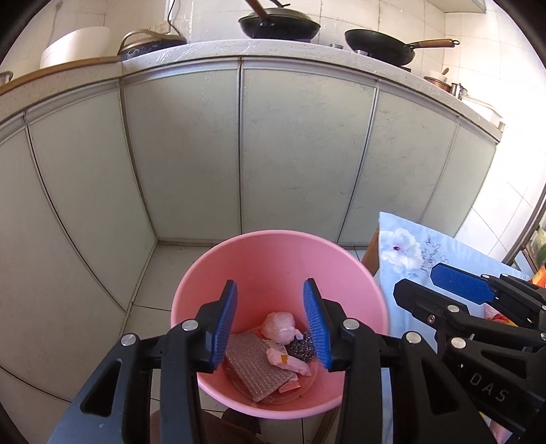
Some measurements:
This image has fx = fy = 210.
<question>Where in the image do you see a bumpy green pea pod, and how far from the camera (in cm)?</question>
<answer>no bumpy green pea pod in this image</answer>
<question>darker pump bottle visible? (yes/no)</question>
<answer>no</answer>
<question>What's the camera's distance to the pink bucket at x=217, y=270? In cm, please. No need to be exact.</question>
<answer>26</answer>
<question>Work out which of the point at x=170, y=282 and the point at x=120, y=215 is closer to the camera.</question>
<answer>point at x=120, y=215</answer>
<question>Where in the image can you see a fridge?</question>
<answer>no fridge visible</answer>
